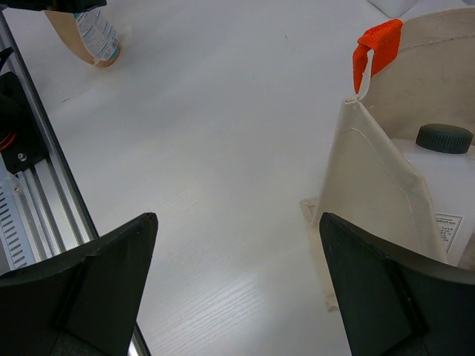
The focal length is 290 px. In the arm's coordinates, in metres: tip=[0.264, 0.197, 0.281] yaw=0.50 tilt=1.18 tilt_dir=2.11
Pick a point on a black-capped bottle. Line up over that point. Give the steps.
Black-capped bottle: pixel (444, 139)
Spot straight below the gripper: (258, 253)
Error right in the image ≈ 0.153 m
Error up in the image ≈ 0.071 m
Image right, in the arm's axes = (cos(yaw), sin(yaw)) = (cos(0.50), sin(0.50)) = (0.878, 0.479)
Image up, in the arm's axes = (-sin(yaw), cos(yaw)) = (-0.479, 0.878)
Move = error right * image right + error up * image up = 0.153 * (0.878, 0.479) + 0.071 * (-0.479, 0.878) = (0.100, 0.136) m
New position = tip + move = (0.264, 0.197) + (0.100, 0.136) = (0.364, 0.333) m
Distance to move = sqrt(0.100^2 + 0.136^2) = 0.169 m
Lined up already (within 0.02 m)? 0.169 >= 0.02, so no
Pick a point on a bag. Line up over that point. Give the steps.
Bag: pixel (386, 193)
Spot straight below the gripper: (258, 253)
Error right in the image ≈ 0.099 m
Error up in the image ≈ 0.026 m
Image right, in the arm's axes = (cos(yaw), sin(yaw)) = (cos(0.50), sin(0.50)) = (0.878, 0.479)
Image up, in the arm's axes = (-sin(yaw), cos(yaw)) = (-0.479, 0.878)
Move = error right * image right + error up * image up = 0.099 * (0.878, 0.479) + 0.026 * (-0.479, 0.878) = (0.074, 0.070) m
New position = tip + move = (0.264, 0.197) + (0.074, 0.070) = (0.338, 0.267) m
Distance to move = sqrt(0.074^2 + 0.070^2) = 0.102 m
Lined up already (within 0.02 m)? 0.102 >= 0.02, so no
